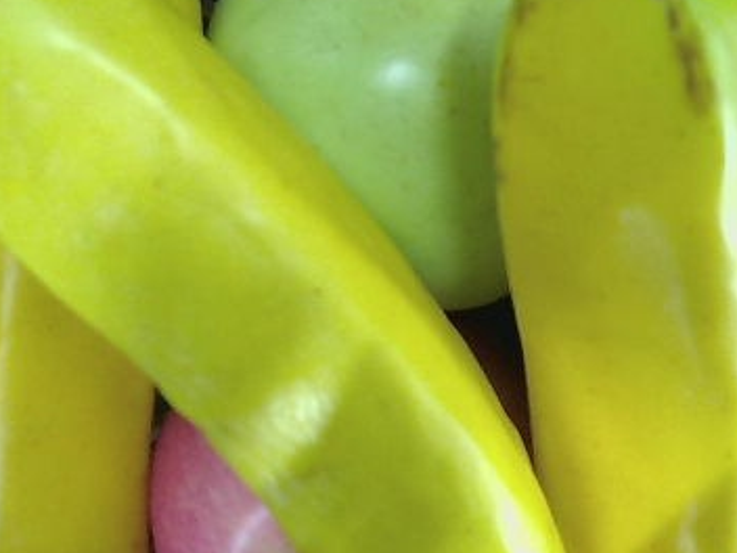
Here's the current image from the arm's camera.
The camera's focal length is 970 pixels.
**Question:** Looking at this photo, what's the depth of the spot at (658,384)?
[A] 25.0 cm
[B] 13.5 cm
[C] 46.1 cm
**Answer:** [B] 13.5 cm

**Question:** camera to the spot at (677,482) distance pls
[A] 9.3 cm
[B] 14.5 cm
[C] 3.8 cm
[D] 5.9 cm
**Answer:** [B] 14.5 cm

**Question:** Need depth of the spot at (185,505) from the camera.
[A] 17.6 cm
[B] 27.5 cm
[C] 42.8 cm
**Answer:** [A] 17.6 cm

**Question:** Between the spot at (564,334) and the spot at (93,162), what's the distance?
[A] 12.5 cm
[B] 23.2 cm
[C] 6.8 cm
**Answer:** [C] 6.8 cm

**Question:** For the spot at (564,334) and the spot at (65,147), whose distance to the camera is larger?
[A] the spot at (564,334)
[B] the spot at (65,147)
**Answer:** [A] the spot at (564,334)

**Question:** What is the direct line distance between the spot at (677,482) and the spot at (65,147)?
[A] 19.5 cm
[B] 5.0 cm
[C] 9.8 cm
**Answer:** [C] 9.8 cm

